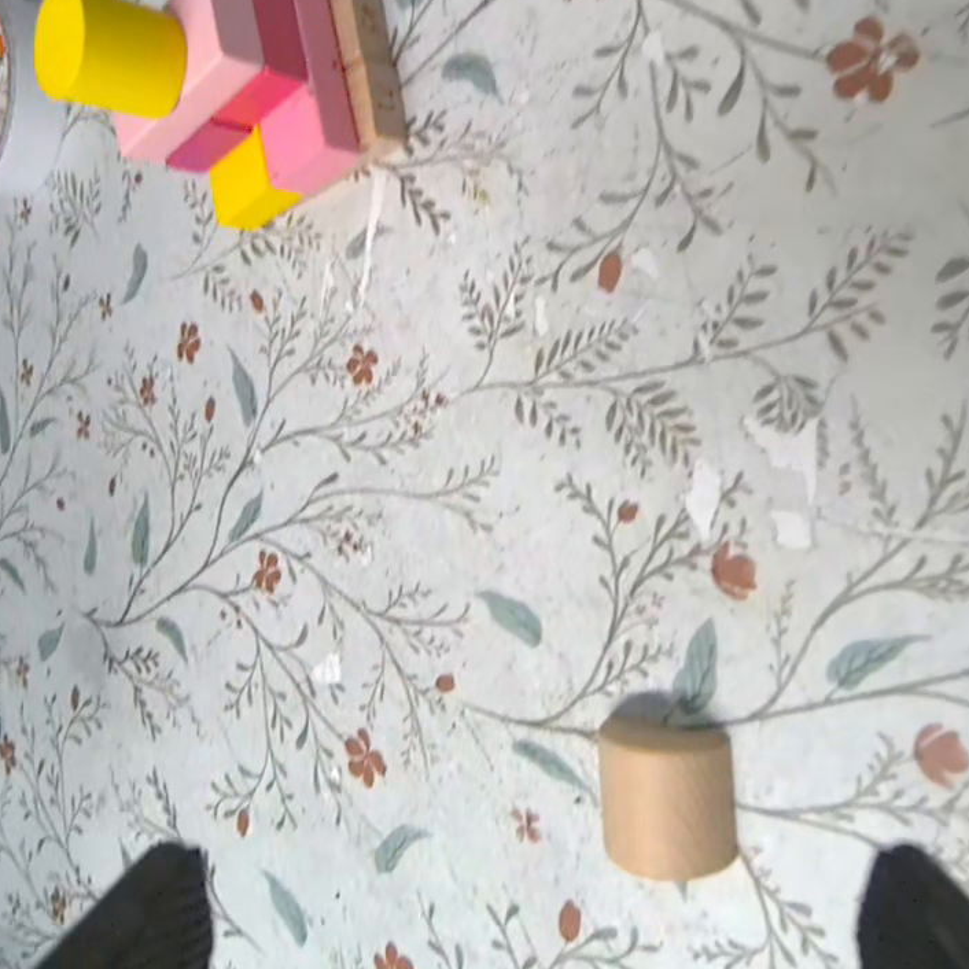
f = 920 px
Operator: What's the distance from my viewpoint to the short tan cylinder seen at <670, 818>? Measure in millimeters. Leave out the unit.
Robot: 222
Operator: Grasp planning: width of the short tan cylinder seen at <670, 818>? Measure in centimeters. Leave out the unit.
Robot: 3.2
